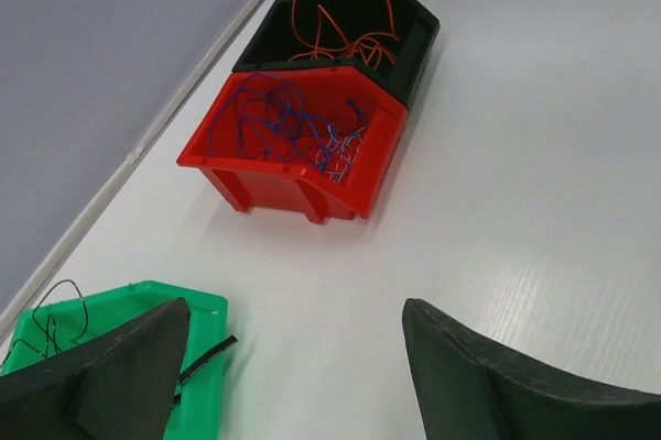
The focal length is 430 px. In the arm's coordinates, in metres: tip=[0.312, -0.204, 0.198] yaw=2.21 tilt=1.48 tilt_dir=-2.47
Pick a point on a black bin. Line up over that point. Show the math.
Black bin: at (358, 10)
Where the gripper would land: (408, 421)
Error right in the image ≈ 0.016 m (as if seen from straight overhead; perspective puts the point's pixel left of the landing spot)
Error up in the image ≈ 0.400 m
Image right, in the arm's axes = (cos(yaw), sin(yaw)) = (cos(2.21), sin(2.21)) = (-0.597, 0.803)
Image up, in the arm's axes = (-sin(yaw), cos(yaw)) = (-0.803, -0.597)
Move = error right × image right + error up × image up = 0.016 × (-0.597, 0.803) + 0.400 × (-0.803, -0.597) = (-0.331, -0.226) m
Target = tip + move = (0.312, -0.204) + (-0.331, -0.226) = (-0.019, -0.430) m
Length of the move = √((-0.331)² + (-0.226)²) = 0.401 m
Lined up already (within 0.02 m)? 0.401 ≥ 0.02, so no
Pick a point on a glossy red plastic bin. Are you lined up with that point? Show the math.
Glossy red plastic bin: at (290, 186)
Where the gripper would land: (408, 421)
Error right in the image ≈ -0.065 m
Error up in the image ≈ 0.188 m
Image right, in the arm's axes = (cos(yaw), sin(yaw)) = (cos(2.21), sin(2.21)) = (-0.597, 0.803)
Image up, in the arm's axes = (-sin(yaw), cos(yaw)) = (-0.803, -0.597)
Move = error right × image right + error up × image up = -0.065 × (-0.597, 0.803) + 0.188 × (-0.803, -0.597) = (-0.112, -0.164) m
Target = tip + move = (0.312, -0.204) + (-0.112, -0.164) = (0.200, -0.368) m
Length of the move = √((-0.112)² + (-0.164)²) = 0.199 m
Lined up (within 0.02 m)? 0.199 ≥ 0.02, so no
